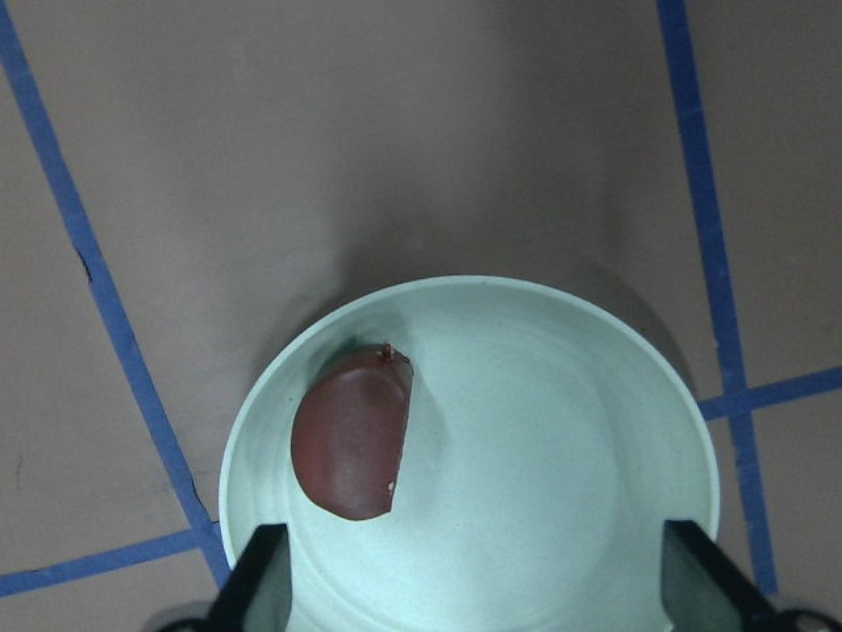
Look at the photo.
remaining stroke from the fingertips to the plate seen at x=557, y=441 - 10 cm
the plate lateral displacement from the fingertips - Right by 4 cm
